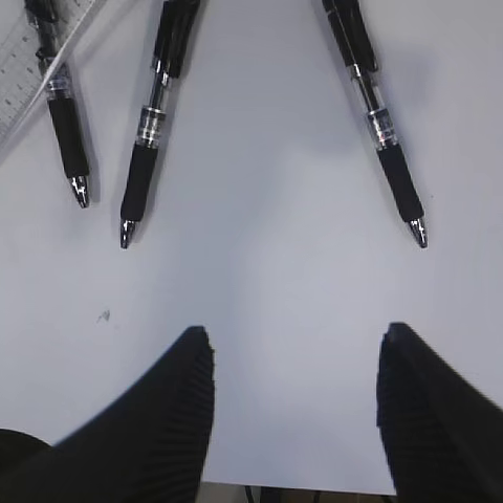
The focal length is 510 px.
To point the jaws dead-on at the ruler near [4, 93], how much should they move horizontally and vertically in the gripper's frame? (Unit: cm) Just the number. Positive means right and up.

[-13.7, 3.0]

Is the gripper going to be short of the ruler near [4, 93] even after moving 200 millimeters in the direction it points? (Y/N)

N

